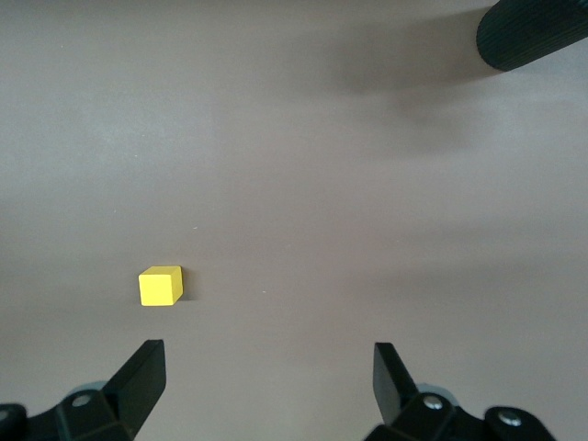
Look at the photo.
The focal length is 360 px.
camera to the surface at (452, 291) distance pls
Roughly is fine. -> 58 centimeters.
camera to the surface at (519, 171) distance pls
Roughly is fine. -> 55 centimeters.
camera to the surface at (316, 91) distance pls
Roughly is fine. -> 53 centimeters.
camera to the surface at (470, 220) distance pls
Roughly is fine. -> 56 centimeters.
